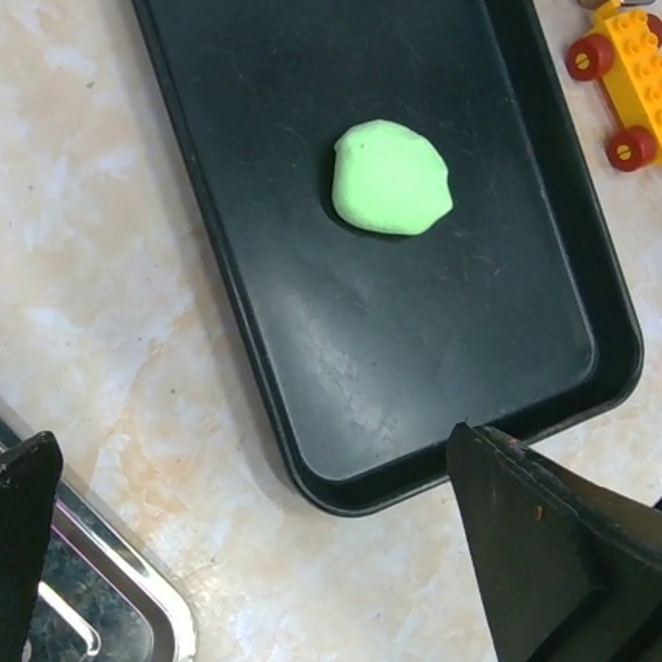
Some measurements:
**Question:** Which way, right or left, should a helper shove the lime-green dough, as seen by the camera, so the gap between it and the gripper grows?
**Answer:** right

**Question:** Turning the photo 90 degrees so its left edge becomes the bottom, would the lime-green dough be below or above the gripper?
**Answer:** above

